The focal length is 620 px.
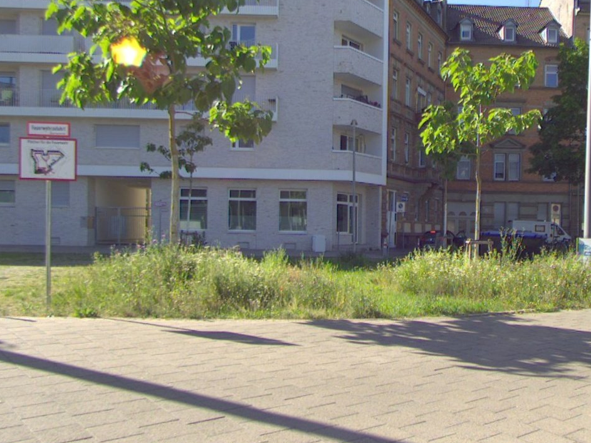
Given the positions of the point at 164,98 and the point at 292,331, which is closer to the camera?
the point at 292,331

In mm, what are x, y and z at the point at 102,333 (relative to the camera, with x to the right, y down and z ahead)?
(-2201, 1248, 7412)

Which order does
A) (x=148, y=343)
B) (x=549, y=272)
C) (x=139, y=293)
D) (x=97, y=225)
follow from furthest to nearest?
(x=97, y=225), (x=549, y=272), (x=139, y=293), (x=148, y=343)

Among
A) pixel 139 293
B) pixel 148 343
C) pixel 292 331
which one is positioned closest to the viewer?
pixel 148 343

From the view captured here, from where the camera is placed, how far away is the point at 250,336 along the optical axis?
24.1 feet

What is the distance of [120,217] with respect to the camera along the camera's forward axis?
120 feet

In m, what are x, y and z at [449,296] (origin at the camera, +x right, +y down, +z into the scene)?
(2.84, 1.33, 11.17)

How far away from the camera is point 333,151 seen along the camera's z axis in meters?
34.2

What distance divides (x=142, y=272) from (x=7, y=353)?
133 inches

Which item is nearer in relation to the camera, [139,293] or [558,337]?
[558,337]

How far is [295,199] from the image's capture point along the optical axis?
35.0m

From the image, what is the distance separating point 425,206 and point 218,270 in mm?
36019

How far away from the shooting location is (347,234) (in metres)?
36.2

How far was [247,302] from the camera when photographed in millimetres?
9803

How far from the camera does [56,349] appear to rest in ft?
21.5

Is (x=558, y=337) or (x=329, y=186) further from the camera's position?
(x=329, y=186)

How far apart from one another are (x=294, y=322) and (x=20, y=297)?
4.71 metres

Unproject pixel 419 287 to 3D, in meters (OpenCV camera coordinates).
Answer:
(2.57, 1.30, 12.64)

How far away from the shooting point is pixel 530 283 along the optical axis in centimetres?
1178

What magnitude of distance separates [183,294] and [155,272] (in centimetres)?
149

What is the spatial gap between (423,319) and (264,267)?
13.7 ft

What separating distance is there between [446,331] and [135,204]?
37.6 metres

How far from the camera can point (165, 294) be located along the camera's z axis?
33.4 feet
